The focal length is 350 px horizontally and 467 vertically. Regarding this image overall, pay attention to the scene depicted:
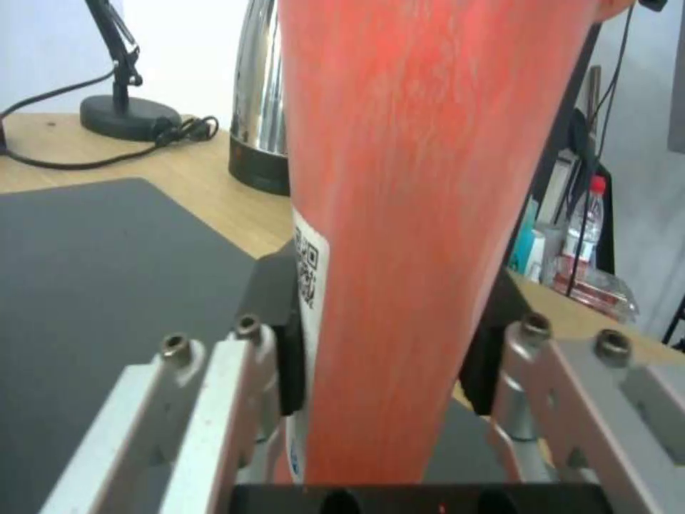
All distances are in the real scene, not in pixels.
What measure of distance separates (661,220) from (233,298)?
2527 millimetres

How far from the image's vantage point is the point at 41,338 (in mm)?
211

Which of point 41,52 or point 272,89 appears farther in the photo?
point 41,52

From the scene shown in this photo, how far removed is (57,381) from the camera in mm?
191

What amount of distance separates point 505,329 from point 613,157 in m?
2.500

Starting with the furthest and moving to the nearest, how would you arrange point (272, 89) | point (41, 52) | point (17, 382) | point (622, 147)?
1. point (622, 147)
2. point (41, 52)
3. point (272, 89)
4. point (17, 382)

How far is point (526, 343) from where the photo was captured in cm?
8.9

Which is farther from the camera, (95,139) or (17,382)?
(95,139)

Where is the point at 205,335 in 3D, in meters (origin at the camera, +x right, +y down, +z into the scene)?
(-0.096, 0.041, 0.240)

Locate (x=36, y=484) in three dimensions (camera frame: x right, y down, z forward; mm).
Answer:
(-134, 75, 151)

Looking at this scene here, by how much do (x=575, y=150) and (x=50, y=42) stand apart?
1630 millimetres

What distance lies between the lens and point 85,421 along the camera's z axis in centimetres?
17.6

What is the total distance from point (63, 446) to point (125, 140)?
1.524ft

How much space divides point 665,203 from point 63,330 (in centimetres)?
262.7

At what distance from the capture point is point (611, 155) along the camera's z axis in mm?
2013

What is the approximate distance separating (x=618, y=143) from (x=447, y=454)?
2413 mm

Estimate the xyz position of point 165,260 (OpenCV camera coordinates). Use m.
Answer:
(-0.155, 0.002, 0.299)

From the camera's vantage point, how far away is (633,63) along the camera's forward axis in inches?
73.46

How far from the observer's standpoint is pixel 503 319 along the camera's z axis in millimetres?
96

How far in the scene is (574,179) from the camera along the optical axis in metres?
1.285

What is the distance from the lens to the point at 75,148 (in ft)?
1.507

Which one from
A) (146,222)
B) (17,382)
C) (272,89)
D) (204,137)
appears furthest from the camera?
(204,137)

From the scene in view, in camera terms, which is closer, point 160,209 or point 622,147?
point 160,209
